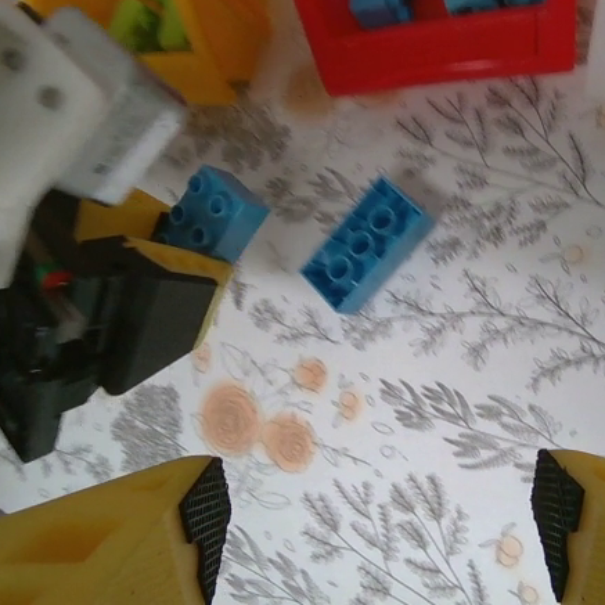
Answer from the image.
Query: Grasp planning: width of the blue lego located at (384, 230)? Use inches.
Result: ~1.4 inches
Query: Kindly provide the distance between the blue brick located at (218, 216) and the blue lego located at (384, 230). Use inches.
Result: ~3.0 inches
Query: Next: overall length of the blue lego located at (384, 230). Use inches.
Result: ~2.5 inches
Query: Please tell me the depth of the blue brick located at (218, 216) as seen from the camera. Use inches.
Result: ~9.0 inches
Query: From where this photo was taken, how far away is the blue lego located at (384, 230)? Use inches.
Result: ~10.2 inches
